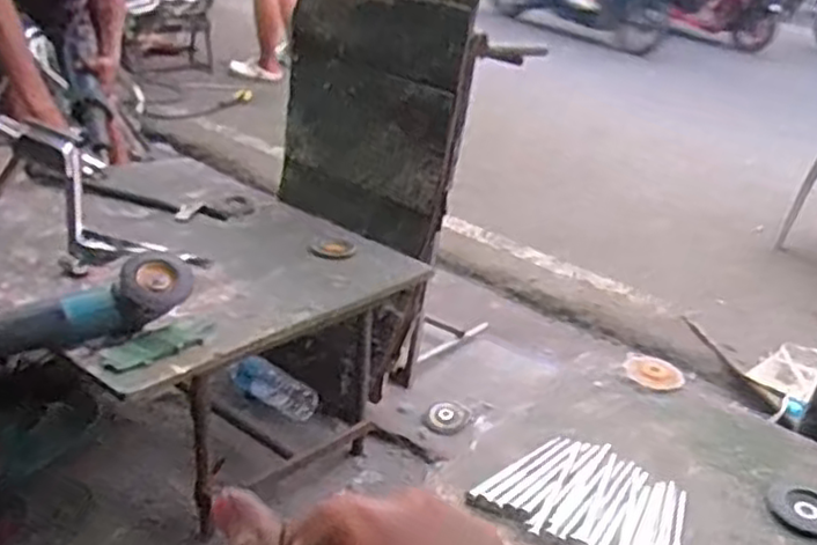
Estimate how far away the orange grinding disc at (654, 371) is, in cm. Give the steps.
Edges: (623, 364), (684, 384)
Physical size ≈ 9.8 cm
Apparent size = √((684 - 623)² + (384 - 364)²) = 64 px
Focal length ≈ 780 px
Depth = focal length · physical size / apparent size = 780 · 9.8 / 64 = 119.4 cm
